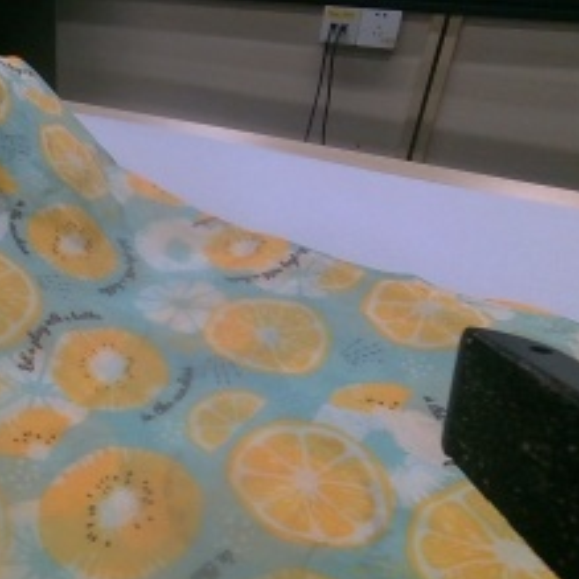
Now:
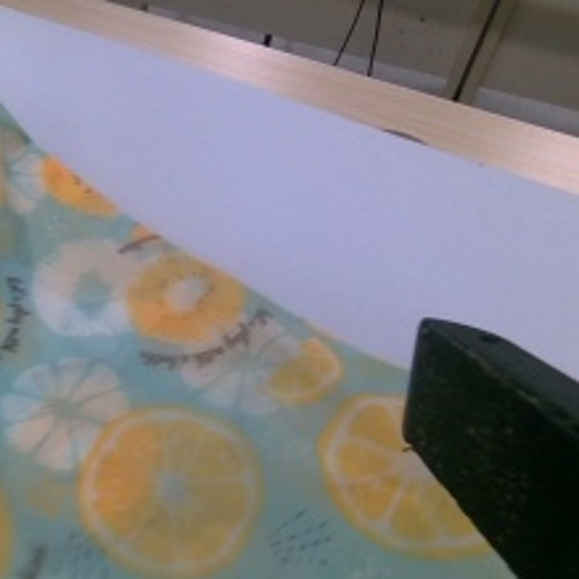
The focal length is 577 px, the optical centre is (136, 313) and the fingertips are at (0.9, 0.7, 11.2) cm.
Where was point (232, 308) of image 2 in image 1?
[282, 248]
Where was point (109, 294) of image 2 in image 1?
[191, 250]
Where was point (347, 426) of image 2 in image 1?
[378, 296]
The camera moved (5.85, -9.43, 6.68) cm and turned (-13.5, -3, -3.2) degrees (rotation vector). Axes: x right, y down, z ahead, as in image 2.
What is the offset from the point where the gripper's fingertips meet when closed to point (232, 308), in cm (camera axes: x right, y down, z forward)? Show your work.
In image 1: (282, 248)
Lens distortion: small
With the camera's turn undone = (282, 248) rotated by (13.5, 3, 3.2) degrees = (332, 112)
Parallax in y = 112 − 308 = -196 px
Pixels from centre = 112 − 313 = -201 px
Depth = (focal length × move down − pixels from centre × move ahead) ÷ parallax = (577 × (-9.43) − (-201) × 6.68) ÷ (-196) = (-5441.11 − (-1342.68)) ÷ (-196) = -4098.43 ÷ (-196) = 20.9 cm
Right of the camera = (x − centre x) × depth ÷ focal length = (232 − 136) × 20.9 ÷ 577 = 3.5 cm
Down from the camera = (y − centre y) × depth ÷ focal length = (308 − 313) × 20.9 ÷ 577 = -0.2 cm
Offset = (right, down, depth) − fingertips = (3.5, -0.2, 20.9) − (0.9, 0.7, 11.2) = (2.6, -0.9, 9.7) cm
Is that point where the fingertips would close? no
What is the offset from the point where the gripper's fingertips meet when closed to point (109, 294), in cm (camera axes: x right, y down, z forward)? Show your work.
In image 1: (191, 250)
Lens distortion: small
With the camera's turn undone = (191, 250) rotated by (13.5, 3, 3.2) degrees = (233, 109)
Parallax in y = 109 − 294 = -185 px
Pixels from centre = 109 − 313 = -204 px
Depth = (focal length × move down − pixels from centre × move ahead) ÷ parallax = (577 × (-9.43) − (-204) × 6.68) ÷ (-185) = (-5441.11 − (-1362.72)) ÷ (-185) = -4078.39 ÷ (-185) = 22.0 cm
Right of the camera = (x − centre x) × depth ÷ focal length = (109 − 136) × 22.0 ÷ 577 = -1.0 cm
Down from the camera = (y − centre y) × depth ÷ focal length = (294 − 313) × 22.0 ÷ 577 = -0.7 cm
Offset = (right, down, depth) − fingertips = (-1.0, -0.7, 22.0) − (0.9, 0.7, 11.2) = (-1.9, -1.4, 10.8) cm
Is that point where the fingertips would close? no
